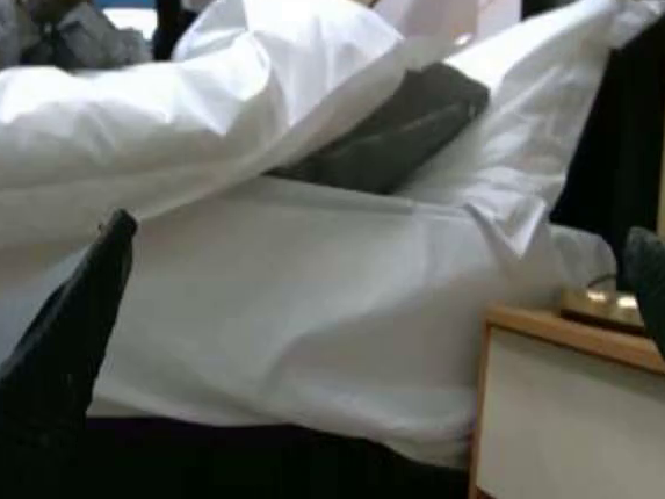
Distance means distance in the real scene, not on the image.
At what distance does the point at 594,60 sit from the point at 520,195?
0.217 m

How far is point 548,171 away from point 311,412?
422 mm

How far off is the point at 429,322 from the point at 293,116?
235 millimetres

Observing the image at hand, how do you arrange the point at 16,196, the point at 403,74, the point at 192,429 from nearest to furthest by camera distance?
the point at 16,196
the point at 192,429
the point at 403,74

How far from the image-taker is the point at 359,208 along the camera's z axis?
0.644 meters

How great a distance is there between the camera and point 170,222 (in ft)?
1.778

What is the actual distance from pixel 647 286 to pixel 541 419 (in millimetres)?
502

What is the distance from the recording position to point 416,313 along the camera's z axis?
64.5 cm

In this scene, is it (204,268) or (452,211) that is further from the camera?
(452,211)

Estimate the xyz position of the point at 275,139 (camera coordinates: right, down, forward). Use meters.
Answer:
(-0.056, -0.083, 0.574)

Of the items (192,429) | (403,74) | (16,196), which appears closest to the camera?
(16,196)

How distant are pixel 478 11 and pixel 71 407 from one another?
1.088 m

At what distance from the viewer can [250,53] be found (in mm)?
612

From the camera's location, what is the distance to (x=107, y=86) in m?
0.518

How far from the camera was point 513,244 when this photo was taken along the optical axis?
67.8 cm

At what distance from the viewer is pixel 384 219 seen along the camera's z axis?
2.139ft

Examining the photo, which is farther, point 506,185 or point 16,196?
point 506,185

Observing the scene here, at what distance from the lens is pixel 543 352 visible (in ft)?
1.883

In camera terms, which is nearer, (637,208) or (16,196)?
(16,196)

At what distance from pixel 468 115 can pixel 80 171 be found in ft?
1.690

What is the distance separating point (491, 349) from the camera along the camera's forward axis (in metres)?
0.645

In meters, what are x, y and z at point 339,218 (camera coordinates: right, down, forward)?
(0.009, -0.025, 0.632)

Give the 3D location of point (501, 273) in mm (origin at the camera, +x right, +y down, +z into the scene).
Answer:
(207, 22, 685)
